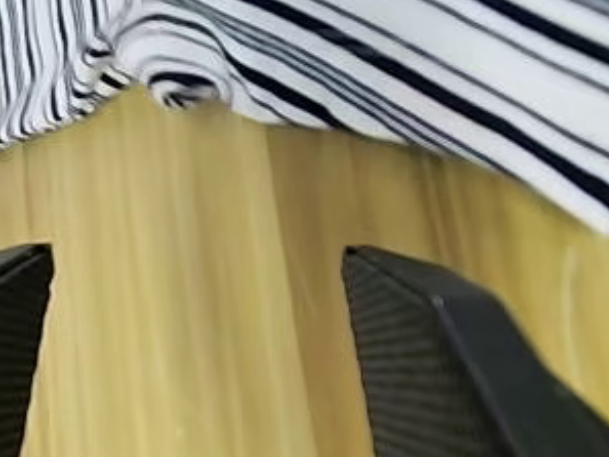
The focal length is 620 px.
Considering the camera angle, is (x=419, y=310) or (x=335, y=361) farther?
(x=335, y=361)

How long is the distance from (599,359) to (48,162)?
0.164 metres

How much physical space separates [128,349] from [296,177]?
2.89 inches

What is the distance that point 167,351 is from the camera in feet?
0.559

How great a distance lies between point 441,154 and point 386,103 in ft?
0.051

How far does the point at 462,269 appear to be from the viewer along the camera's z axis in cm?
13.3

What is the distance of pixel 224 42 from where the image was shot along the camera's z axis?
150 mm

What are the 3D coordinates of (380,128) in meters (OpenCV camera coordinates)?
(0.016, -0.022, 0.137)

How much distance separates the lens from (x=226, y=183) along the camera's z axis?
0.161 meters

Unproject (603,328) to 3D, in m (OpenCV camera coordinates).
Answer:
(0.051, 0.017, 0.121)

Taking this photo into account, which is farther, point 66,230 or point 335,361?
point 66,230

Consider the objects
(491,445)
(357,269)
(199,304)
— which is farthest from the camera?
(199,304)

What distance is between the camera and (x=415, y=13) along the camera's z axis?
136 mm

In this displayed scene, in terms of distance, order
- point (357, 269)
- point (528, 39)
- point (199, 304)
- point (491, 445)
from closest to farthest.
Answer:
point (491, 445) < point (357, 269) < point (528, 39) < point (199, 304)

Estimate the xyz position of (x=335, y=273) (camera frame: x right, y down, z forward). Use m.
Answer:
(0.007, 0.010, 0.147)

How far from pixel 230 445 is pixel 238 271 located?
0.143 feet

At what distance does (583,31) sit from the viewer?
124 mm

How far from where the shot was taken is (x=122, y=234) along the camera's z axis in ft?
0.590

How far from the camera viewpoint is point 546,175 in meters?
0.125

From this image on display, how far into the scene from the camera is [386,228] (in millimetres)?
141

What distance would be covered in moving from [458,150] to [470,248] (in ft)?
0.065

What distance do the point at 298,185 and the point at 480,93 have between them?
0.044m
